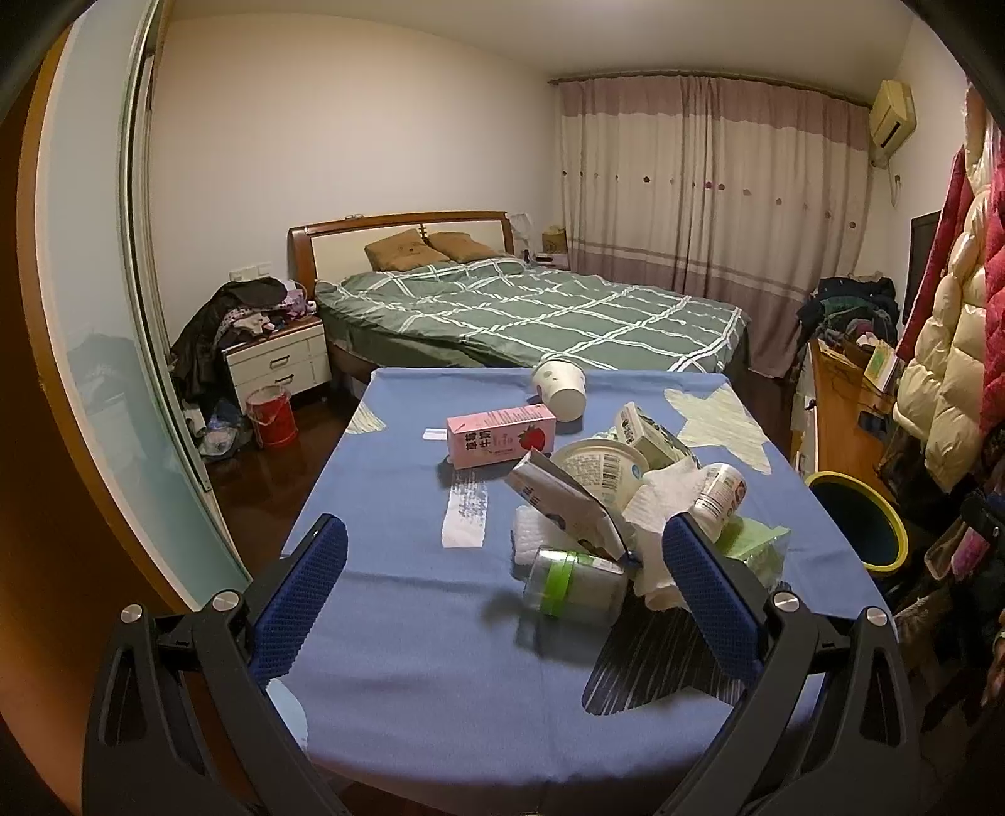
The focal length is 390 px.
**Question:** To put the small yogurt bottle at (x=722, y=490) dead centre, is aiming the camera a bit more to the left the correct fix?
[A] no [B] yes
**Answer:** A

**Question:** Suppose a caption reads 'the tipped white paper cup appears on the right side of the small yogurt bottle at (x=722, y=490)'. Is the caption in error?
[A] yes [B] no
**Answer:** A

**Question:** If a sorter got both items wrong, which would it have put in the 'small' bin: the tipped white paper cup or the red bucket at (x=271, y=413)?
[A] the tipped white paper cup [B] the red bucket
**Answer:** B

